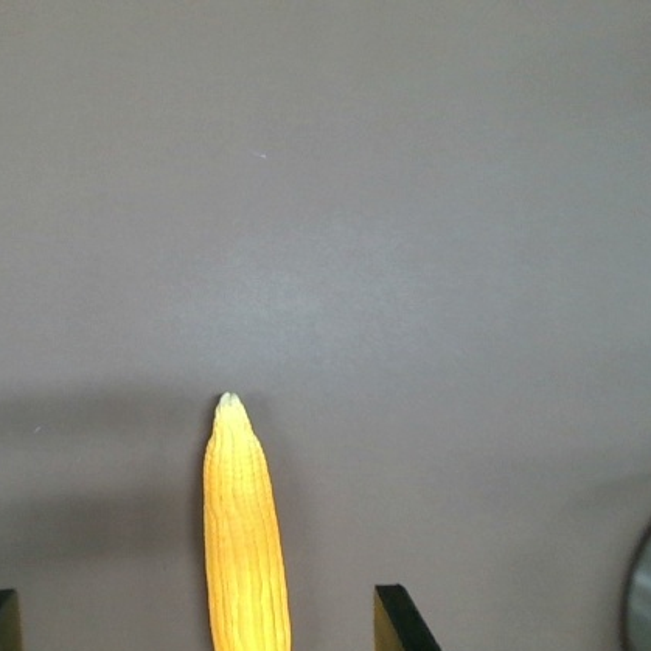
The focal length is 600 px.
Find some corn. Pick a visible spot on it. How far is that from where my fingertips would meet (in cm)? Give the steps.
Where the fingertips would meet: at (199, 594), depth ≈ 16.4 cm
Corn: at (246, 575), depth ≈ 35.8 cm
Ahead = object depth - fingertip depth = 35.8 - 16.4 = 19.4 cm
Right of the fingertips ≈ 1.5 cm
Down from the fingertips ≈ 6.0 cm
Total distance = √(ahead² + right² + down²) = √(19.4² + 1.5² + 6.0²) = 20.4 cm
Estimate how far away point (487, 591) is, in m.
0.415
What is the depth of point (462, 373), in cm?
40.8
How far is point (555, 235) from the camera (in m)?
0.406
